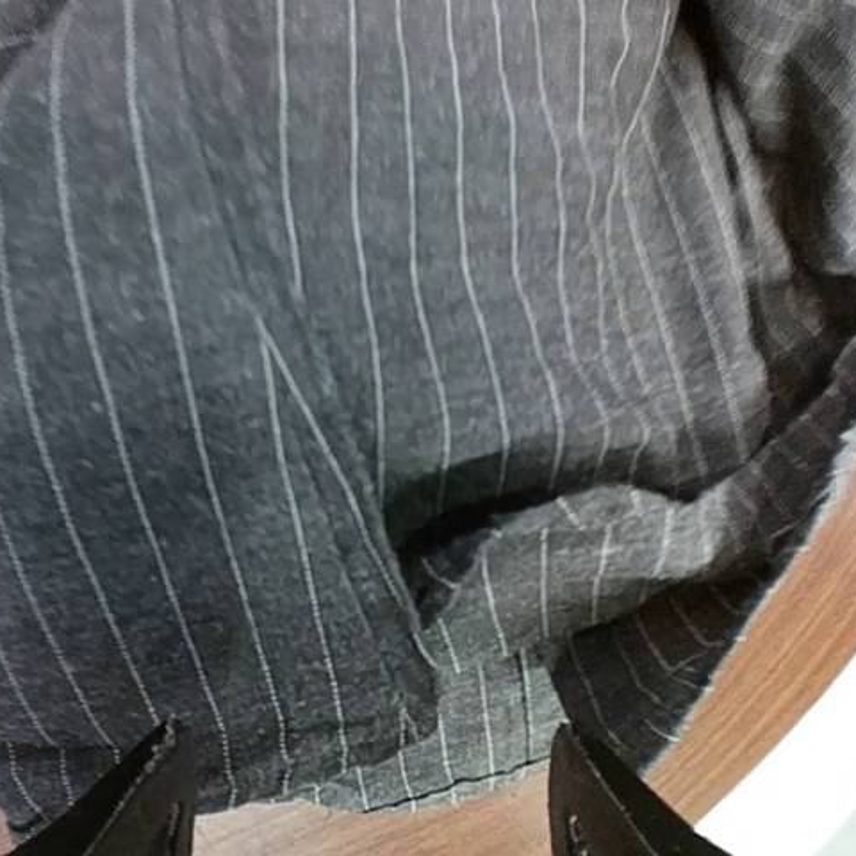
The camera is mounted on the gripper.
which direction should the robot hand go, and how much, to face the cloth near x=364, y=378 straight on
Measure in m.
left 0.002, up 0.051
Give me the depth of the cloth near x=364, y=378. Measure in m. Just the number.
0.116
